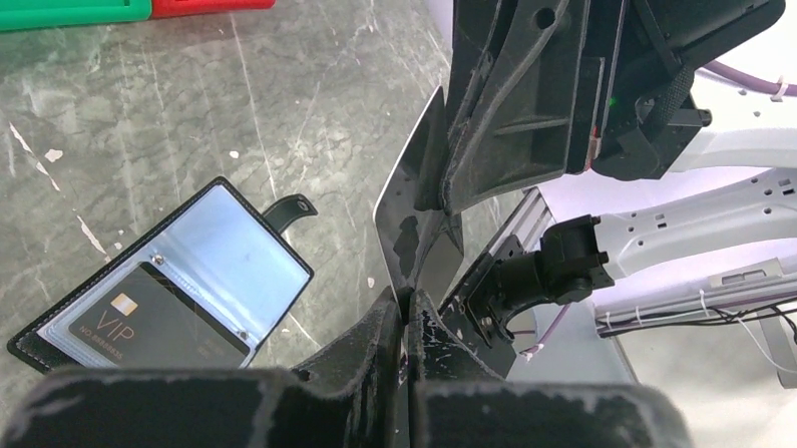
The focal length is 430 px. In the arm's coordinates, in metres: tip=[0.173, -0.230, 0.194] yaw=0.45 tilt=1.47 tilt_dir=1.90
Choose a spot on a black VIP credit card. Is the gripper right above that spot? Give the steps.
Black VIP credit card: at (145, 325)
Spot straight below the gripper: (176, 374)
Offset right in the picture ≈ -0.028 m
Offset up in the picture ≈ 0.021 m
Picture right, in the arm's axes = (cos(yaw), sin(yaw)) = (cos(0.45), sin(0.45)) = (0.900, 0.435)
Picture up, in the arm's axes = (-sin(yaw), cos(yaw)) = (-0.435, 0.900)
Move = offset right × picture right + offset up × picture up = -0.028 × (0.900, 0.435) + 0.021 × (-0.435, 0.900) = (-0.034, 0.007) m
New position = tip + move = (0.173, -0.230) + (-0.034, 0.007) = (0.139, -0.223) m
Distance to move = √((-0.034)² + 0.007²) = 0.035 m
Lined up (within 0.02 m)? 0.035 ≥ 0.02, so no
